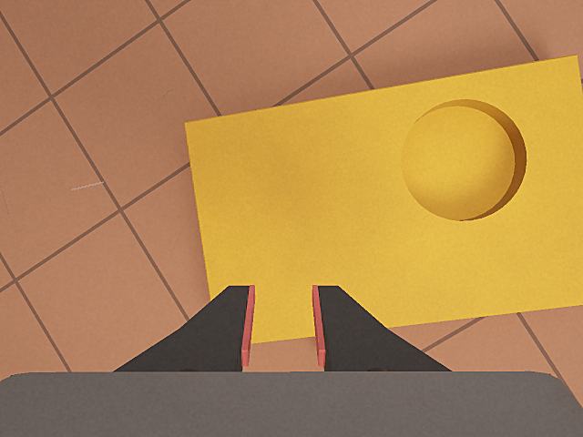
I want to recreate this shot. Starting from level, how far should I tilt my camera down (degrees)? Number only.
84

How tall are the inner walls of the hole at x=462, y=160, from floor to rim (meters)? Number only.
0.010

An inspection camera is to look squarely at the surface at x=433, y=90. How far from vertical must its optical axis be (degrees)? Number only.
0

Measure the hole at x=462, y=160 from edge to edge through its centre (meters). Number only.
0.041

